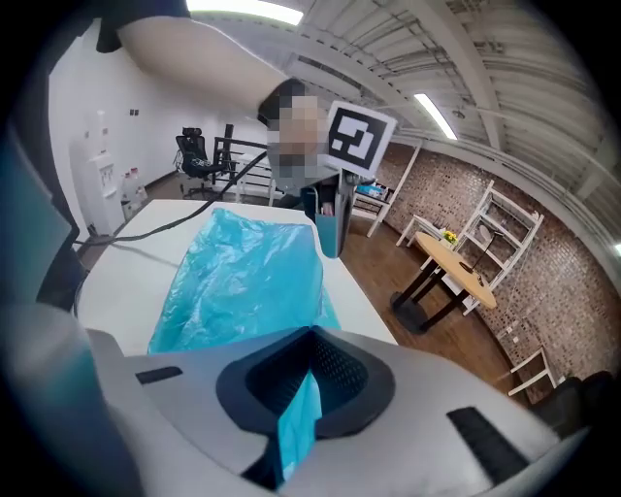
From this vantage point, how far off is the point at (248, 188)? 263.4 centimetres
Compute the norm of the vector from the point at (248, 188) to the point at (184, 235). 278.9 centimetres
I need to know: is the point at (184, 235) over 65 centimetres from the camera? no
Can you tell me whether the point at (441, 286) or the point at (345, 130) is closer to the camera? the point at (345, 130)
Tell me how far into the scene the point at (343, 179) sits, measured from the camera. 14.7 centimetres
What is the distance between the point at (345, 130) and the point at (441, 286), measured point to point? 316.4 centimetres
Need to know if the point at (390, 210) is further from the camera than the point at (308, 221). yes
